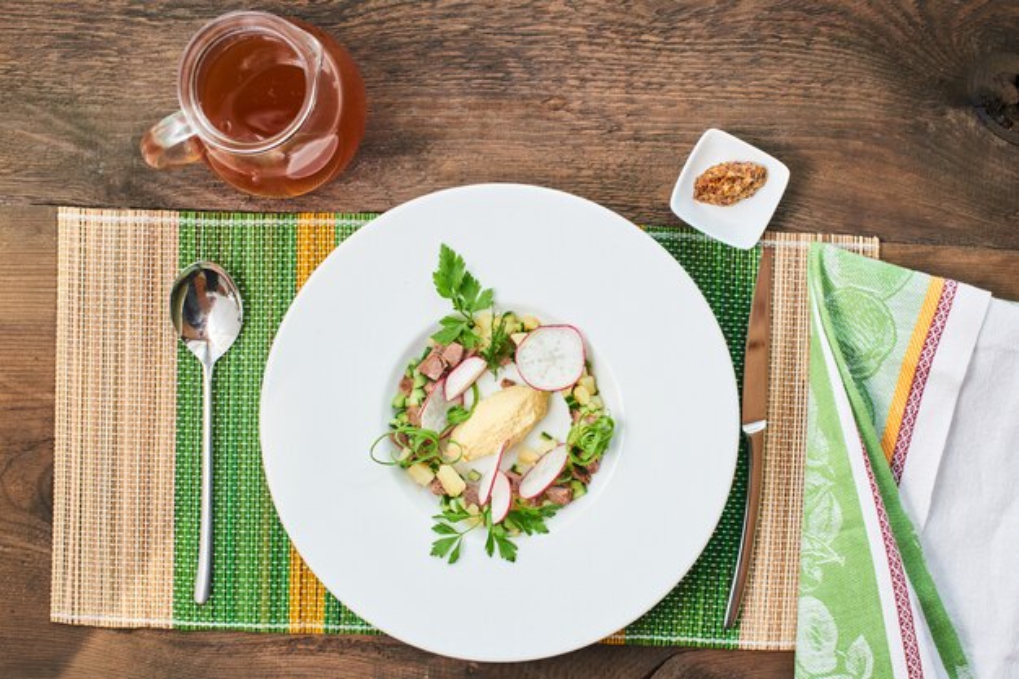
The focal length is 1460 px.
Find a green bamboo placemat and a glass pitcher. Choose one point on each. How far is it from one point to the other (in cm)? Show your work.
Green bamboo placemat: pixel (254, 547), depth ≈ 87.7 cm
Glass pitcher: pixel (262, 106), depth ≈ 81.2 cm
Difference in the image plane ≈ 25.6 cm
Depth difference = 87.7 − 81.2 = 6.5 cm
Straight-line distance = √(difference in the image plane² + depth difference²) = √(25.6² + 6.5²) = 26.4 cm
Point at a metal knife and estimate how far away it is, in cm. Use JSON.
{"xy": [752, 424], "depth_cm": 85.6}
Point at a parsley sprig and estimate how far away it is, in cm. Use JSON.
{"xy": [495, 530], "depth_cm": 83.3}
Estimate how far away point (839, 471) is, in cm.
84.8
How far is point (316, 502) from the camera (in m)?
0.836
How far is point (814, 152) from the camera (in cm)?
88.4
